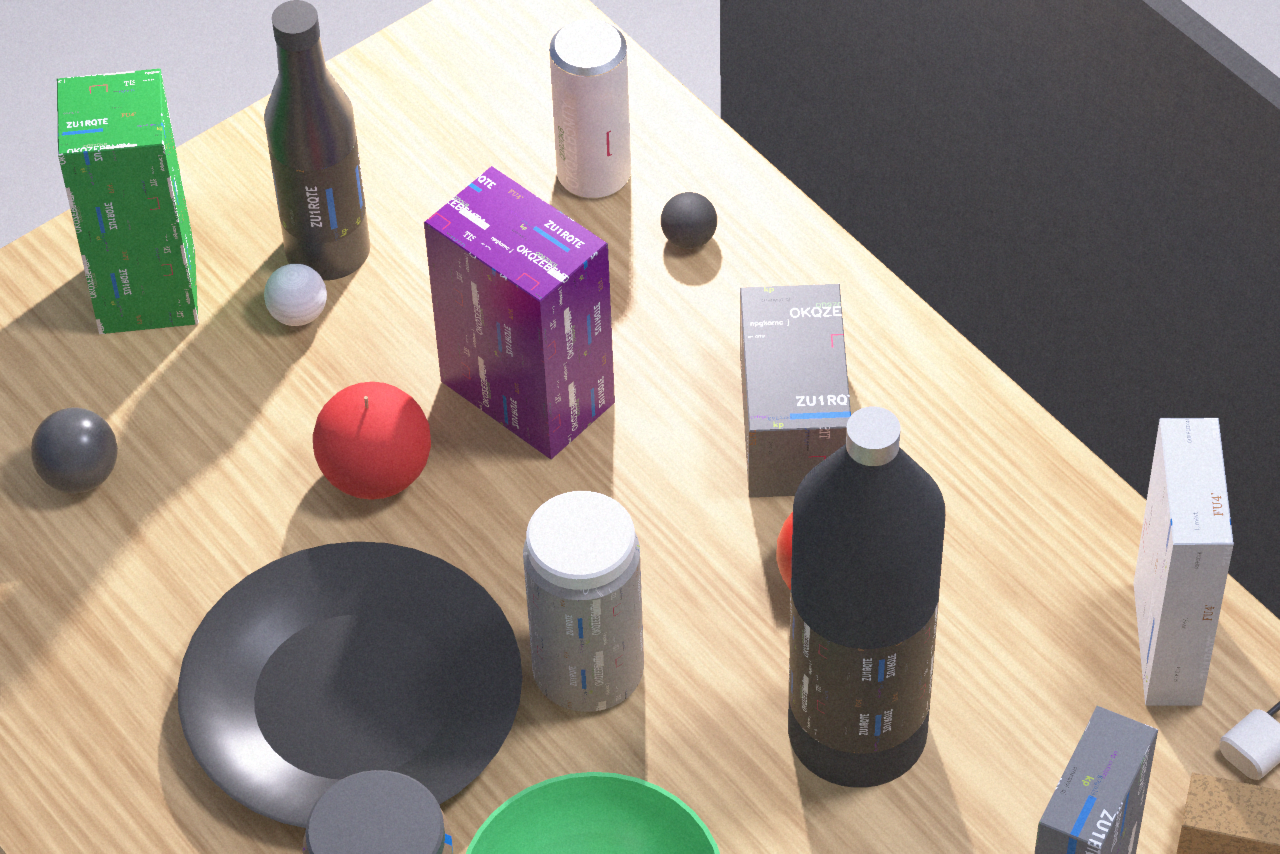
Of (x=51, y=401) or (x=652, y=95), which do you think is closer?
(x=51, y=401)

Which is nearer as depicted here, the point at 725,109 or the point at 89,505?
the point at 89,505

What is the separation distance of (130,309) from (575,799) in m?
0.508

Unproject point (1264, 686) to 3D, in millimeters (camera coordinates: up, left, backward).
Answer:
(-164, -395, -2194)

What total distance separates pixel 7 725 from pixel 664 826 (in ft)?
1.408

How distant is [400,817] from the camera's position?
79.80 inches

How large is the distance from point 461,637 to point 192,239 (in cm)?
38.7

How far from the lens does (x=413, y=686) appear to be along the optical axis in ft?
7.229

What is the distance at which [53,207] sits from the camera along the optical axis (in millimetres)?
3360

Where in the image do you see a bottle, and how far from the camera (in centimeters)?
(314,152), 231.0 centimeters

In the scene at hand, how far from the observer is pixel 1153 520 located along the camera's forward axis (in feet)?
7.018

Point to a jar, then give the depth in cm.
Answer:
[584,601], 209.0 cm

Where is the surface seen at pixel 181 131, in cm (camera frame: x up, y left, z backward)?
(29.1, 45.2, -341.7)

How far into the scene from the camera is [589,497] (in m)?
2.110

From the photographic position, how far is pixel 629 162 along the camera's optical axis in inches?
96.42

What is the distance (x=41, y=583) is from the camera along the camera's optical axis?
226.3 centimetres

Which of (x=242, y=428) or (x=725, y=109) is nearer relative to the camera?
(x=242, y=428)

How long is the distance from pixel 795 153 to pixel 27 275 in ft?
2.387

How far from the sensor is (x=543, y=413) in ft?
7.476
